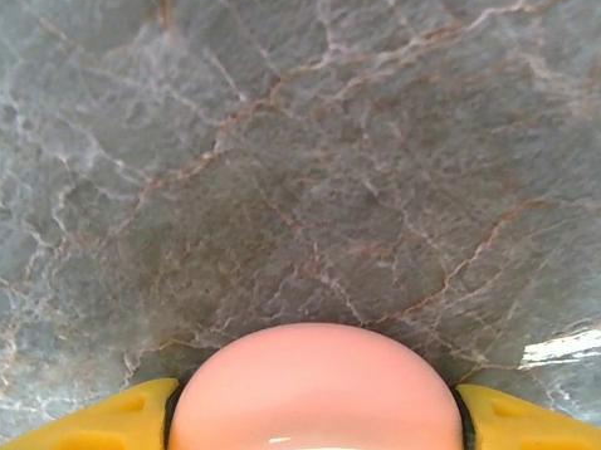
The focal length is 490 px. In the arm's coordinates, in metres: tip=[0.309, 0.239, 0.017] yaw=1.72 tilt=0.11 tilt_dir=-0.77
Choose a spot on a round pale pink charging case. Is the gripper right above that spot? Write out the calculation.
Round pale pink charging case: at (311, 426)
Going straight down, the gripper lands at: (327, 409)
Gap right in the image: about -0.001 m
Gap up in the image: about 0.014 m (as if seen from straight overhead; perspective puts the point's pixel below the landing spot)
Image right, in the arm's axes = (cos(yaw), sin(yaw)) = (cos(1.72), sin(1.72)) = (-0.149, 0.989)
Image up, in the arm's axes = (-sin(yaw), cos(yaw)) = (-0.989, -0.149)
Move = gap right * image right + gap up * image up = -0.001 * (-0.149, 0.989) + 0.014 * (-0.989, -0.149) = (-0.014, -0.003) m
Target = tip + move = (0.309, 0.239) + (-0.014, -0.003) = (0.295, 0.236) m
Length of the move = sqrt((-0.014)^2 + (-0.003)^2) = 0.014 m
Lined up (within 0.02 m)? 0.014 < 0.02, so yes
